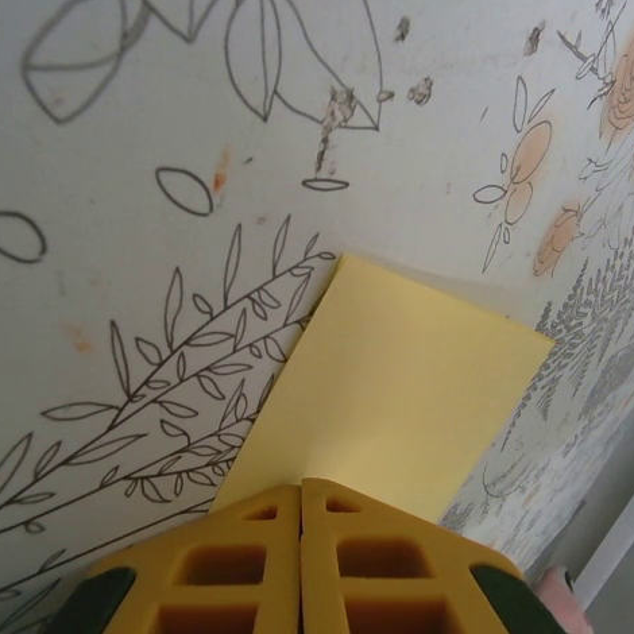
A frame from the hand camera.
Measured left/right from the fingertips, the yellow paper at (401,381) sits 1.8 centimeters to the right.
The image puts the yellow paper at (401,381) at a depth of 9.4 centimeters.
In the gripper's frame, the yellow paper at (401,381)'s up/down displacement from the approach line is 2.0 centimeters up.
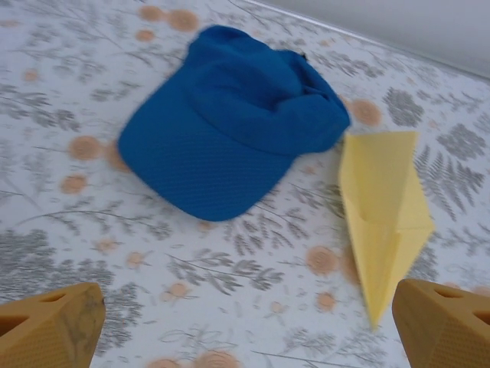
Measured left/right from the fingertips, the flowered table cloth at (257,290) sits 1.1 centimeters to the right.
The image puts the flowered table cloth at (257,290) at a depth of 27.8 centimeters.
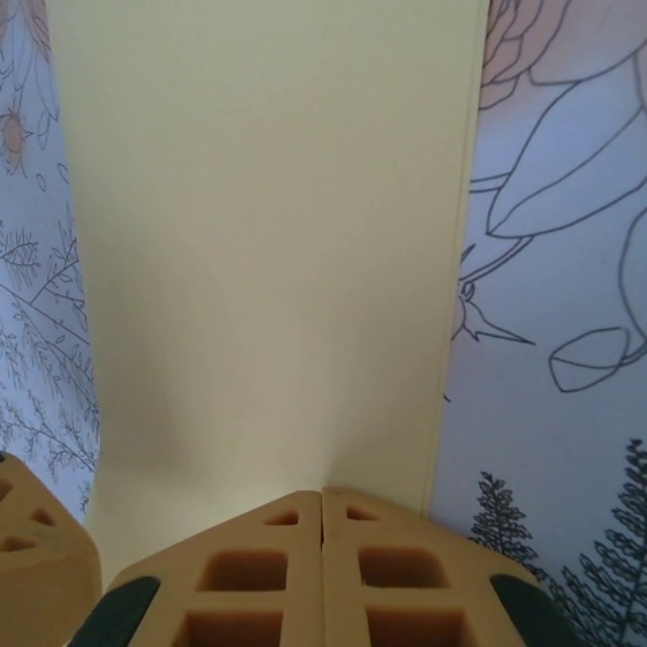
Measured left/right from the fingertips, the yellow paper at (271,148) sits 0.8 centimeters to the left.
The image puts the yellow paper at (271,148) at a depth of 8.3 centimeters.
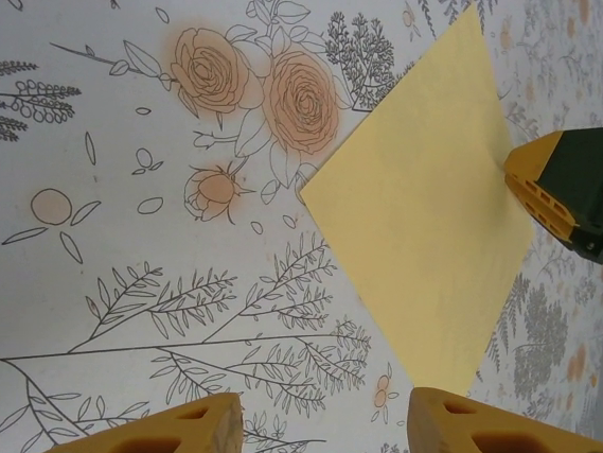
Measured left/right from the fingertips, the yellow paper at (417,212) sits 5.1 centimeters to the right.
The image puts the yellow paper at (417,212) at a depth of 22.7 centimeters.
